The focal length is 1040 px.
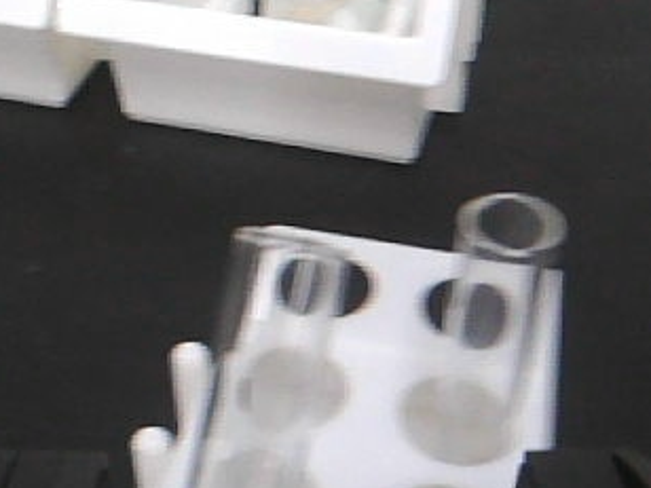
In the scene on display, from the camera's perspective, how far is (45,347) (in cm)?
35.3

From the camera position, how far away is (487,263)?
0.17 metres

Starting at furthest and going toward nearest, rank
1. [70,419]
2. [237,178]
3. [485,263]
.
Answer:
1. [237,178]
2. [70,419]
3. [485,263]

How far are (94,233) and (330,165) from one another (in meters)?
0.10

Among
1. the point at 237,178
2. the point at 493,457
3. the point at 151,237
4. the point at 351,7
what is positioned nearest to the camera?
the point at 493,457

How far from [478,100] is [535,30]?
0.07 m

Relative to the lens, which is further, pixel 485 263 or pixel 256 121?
pixel 256 121

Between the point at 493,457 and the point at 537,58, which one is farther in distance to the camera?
the point at 537,58

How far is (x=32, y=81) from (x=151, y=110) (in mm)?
55

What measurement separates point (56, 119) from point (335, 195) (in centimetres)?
13.3

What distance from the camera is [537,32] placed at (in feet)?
1.71

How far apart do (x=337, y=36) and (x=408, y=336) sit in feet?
0.63

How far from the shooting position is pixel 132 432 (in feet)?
1.07

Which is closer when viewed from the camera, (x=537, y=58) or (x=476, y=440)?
(x=476, y=440)

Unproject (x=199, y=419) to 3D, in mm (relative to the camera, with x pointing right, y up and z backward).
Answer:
(-23, -33, -194)

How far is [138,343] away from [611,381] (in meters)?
0.16

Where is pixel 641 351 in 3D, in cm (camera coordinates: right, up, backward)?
(10.7, -3.7, -35.6)

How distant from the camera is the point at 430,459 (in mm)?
198

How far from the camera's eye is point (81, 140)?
449 mm

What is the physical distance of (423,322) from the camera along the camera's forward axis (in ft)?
0.74

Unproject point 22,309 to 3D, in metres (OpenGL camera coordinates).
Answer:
(-0.107, -0.023, -0.368)

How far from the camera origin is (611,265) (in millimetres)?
389

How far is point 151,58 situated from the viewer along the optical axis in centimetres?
42.7
